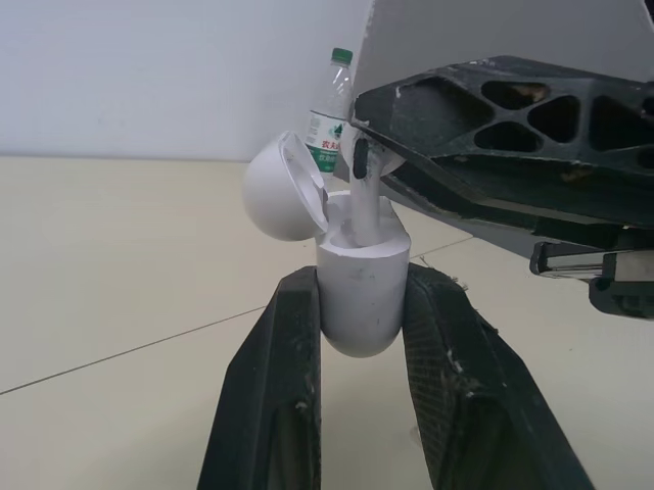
Q1. Could you estimate how far the spot at (462, 208) is from the camera?
A1. approx. 82 mm

Q2. Could you estimate how far the white earbud case at pixel (360, 292) is from the camera?
A2. approx. 80 mm

Q3. Could you estimate how far the spot at (371, 45) is from the camera?
A3. approx. 842 mm

Q4. Could you estimate how far the spot at (377, 128) is from the camera?
A4. approx. 71 mm

Q5. Could you estimate how far the spot at (289, 340) is from the camera?
A5. approx. 66 mm

Q6. Could you estimate how far the spot at (80, 384) is from the camera?
A6. approx. 206 mm

Q7. Based on this photo, what's the distance between the spot at (462, 208) and the white earbud case at pixel (360, 292)?
A7. approx. 27 mm

Q8. What's the as-the-crow-flies distance from the spot at (289, 340) to the spot at (371, 45)?
A8. approx. 895 mm

